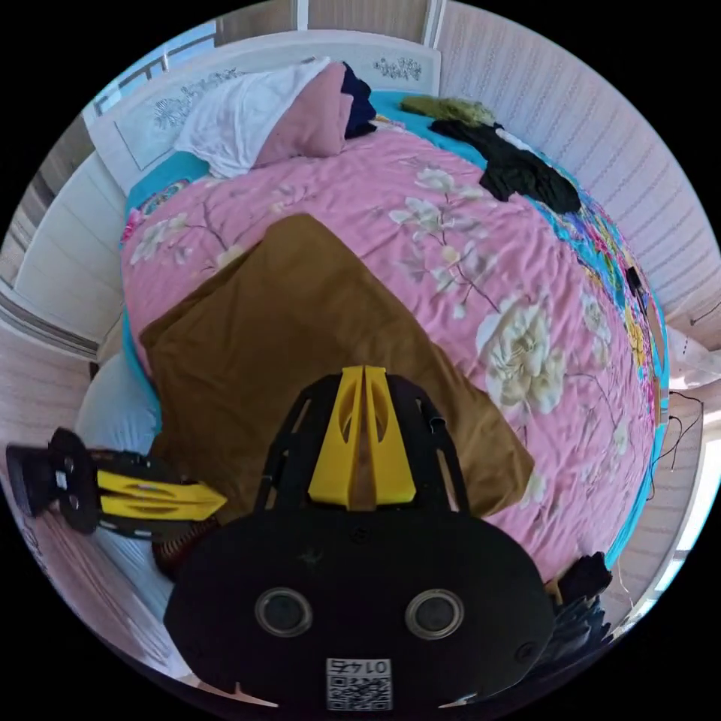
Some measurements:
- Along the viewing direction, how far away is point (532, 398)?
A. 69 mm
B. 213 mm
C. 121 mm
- B
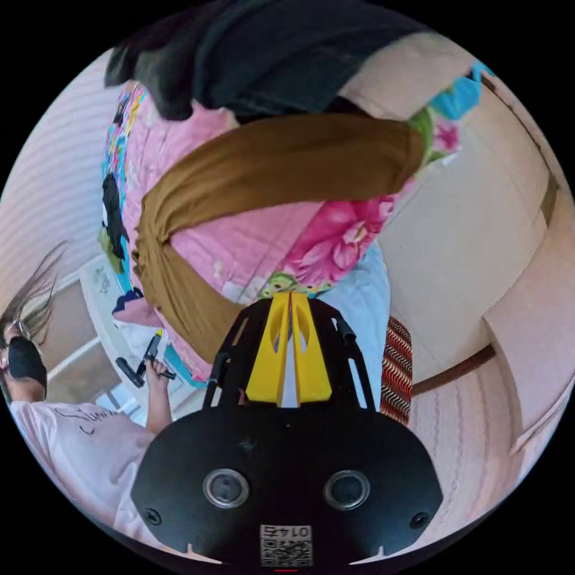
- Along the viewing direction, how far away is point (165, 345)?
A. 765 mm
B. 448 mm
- A
